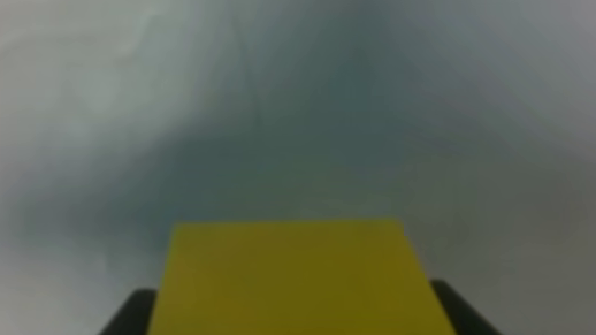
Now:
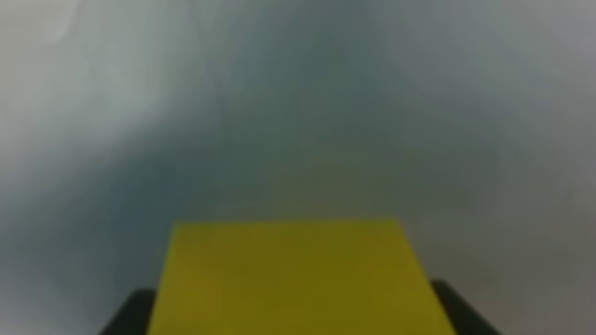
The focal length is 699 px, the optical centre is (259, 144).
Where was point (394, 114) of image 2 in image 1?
[404, 135]
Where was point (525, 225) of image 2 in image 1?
[510, 238]
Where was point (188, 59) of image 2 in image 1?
[234, 76]
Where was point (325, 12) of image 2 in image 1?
[351, 45]
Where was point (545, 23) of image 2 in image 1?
[537, 68]
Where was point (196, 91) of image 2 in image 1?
[238, 103]
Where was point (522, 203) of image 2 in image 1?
[509, 219]
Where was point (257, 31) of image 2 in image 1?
[293, 57]
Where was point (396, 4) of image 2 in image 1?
[412, 42]
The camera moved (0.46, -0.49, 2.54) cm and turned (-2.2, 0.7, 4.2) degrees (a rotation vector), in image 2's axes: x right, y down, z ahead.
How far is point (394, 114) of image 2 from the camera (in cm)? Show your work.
Match in image 1: (404, 135)
Lens distortion: small
With the camera's turn undone = (404, 135) rotated by (2.2, -0.7, -4.2) degrees = (393, 98)
Shift in y = 98 - 114 = -16 px
Pixels from centre = 98 - 144 = -46 px
Depth = (focal length · move down - pixels from centre · move ahead) / shift = (699 · (-0.49) - (-46) · 2.54) / (-16) = (-342.51 - (-116.84)) / (-16) = -225.67 / (-16) = 14.1 cm
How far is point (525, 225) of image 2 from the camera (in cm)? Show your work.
Match in image 1: (510, 238)
Lens distortion: small
With the camera's turn undone = (510, 238) rotated by (2.2, -0.7, -4.2) degrees = (505, 192)
Shift in y = 192 - 225 = -33 px
Pixels from centre = 192 - 144 = 48 px
Depth = (focal length · move down - pixels from centre · move ahead) / shift = (699 · (-0.49) - 48 · 2.54) / (-33) = (-342.51 - 121.92) / (-33) = -464.43 / (-33) = 14.1 cm
